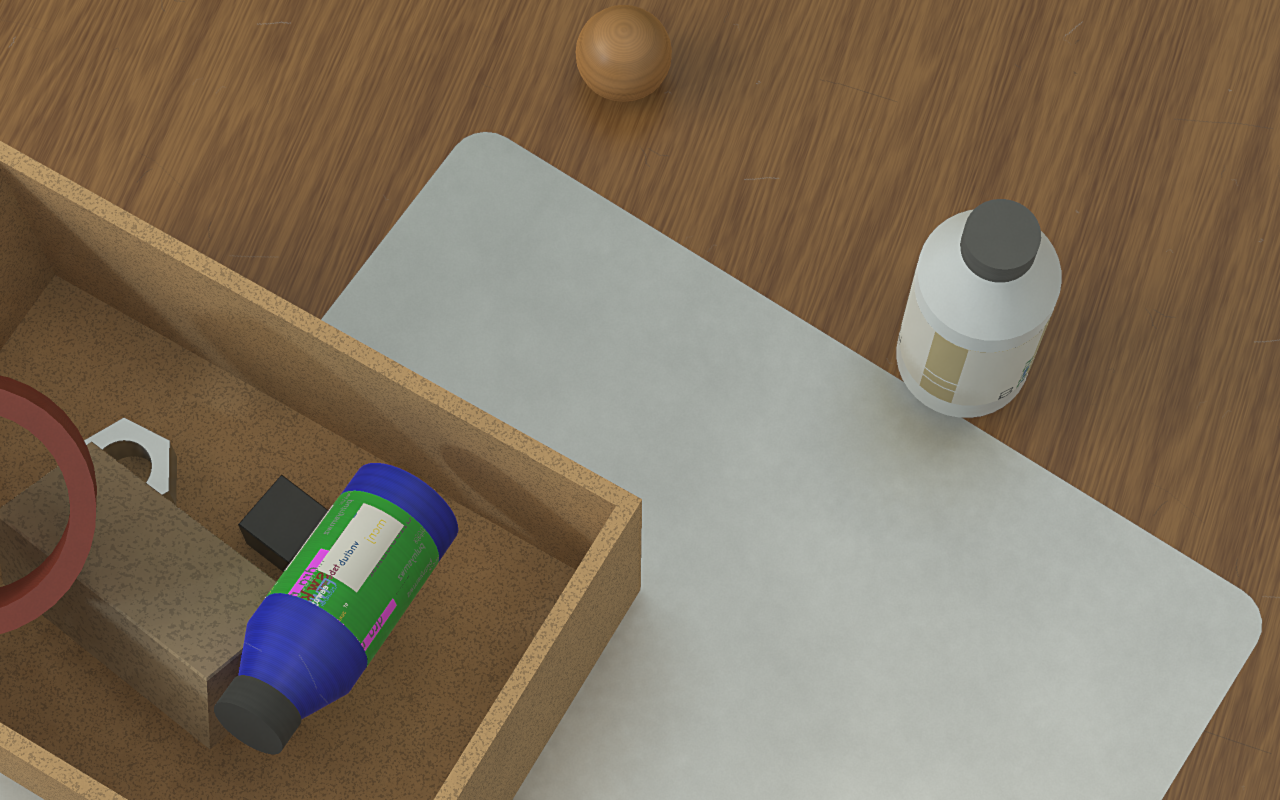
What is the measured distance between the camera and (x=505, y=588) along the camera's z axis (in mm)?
1093

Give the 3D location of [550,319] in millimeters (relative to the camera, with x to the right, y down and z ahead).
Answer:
(-39, -35, 1139)

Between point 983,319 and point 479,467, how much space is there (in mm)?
209

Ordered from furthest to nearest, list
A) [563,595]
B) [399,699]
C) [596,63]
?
1. [596,63]
2. [399,699]
3. [563,595]

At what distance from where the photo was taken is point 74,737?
42.12 inches

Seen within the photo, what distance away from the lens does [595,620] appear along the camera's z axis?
40.46 inches

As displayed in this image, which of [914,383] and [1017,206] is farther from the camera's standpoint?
[914,383]

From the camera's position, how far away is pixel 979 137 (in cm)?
117.2

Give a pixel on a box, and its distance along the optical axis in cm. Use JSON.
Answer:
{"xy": [143, 590], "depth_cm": 101.1}

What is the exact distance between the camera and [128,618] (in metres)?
1.00

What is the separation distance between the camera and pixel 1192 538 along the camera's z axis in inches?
43.53

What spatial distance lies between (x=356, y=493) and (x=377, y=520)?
1.7 centimetres

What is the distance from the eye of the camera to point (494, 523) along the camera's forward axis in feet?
3.62

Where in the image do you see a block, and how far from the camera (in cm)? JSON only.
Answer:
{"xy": [281, 522], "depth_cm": 107.4}

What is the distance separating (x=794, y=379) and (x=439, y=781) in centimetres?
23.1

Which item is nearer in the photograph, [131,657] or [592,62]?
[131,657]

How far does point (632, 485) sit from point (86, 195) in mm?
259

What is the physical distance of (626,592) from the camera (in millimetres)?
1064

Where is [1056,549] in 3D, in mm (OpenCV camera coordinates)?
(176, 63, 1103)
